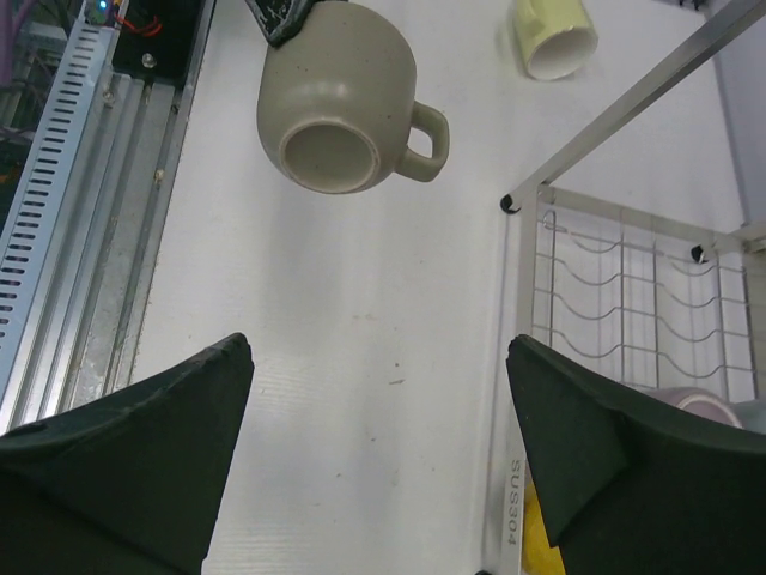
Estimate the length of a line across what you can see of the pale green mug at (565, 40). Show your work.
Physical size ≈ 9.3 cm
Edge pixels: (517, 40), (597, 40)
Size in pixels = 597 - 517 = 80 px
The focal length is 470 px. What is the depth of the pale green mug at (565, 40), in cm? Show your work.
Depth = focal length * physical size / size in pixels = 470 * 9.3 / 80 = 54.6 cm
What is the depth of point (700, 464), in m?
0.060
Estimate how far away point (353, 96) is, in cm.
16.7
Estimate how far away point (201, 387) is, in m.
0.108
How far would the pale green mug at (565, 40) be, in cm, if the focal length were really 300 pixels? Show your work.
Depth = focal length * physical size / size in pixels = 300 * 9.3 / 80 = 34.9 cm
